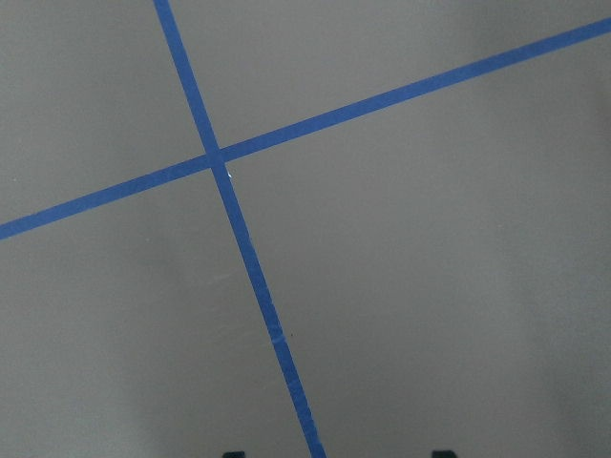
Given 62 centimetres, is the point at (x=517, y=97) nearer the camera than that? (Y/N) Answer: Y
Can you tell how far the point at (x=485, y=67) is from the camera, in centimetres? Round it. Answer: 32 centimetres
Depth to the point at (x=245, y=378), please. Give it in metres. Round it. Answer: 0.33 metres
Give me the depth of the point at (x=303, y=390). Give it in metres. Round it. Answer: 0.33 metres
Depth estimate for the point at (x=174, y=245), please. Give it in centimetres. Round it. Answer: 32 centimetres
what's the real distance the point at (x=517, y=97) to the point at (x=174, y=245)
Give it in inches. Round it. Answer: 11 inches
